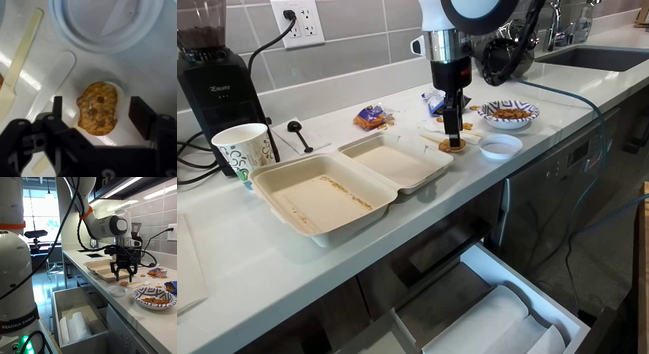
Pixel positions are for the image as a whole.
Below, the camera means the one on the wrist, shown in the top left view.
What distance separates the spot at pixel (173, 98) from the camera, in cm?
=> Roughly 20 centimeters from the viewpoint.
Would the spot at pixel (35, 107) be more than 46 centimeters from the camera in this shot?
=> No.
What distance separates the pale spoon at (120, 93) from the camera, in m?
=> Close to 0.18 meters.
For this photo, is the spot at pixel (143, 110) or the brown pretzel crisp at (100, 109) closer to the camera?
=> The spot at pixel (143, 110).
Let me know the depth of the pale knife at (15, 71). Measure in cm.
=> Its depth is about 18 centimeters.
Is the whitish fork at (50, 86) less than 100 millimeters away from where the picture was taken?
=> No.
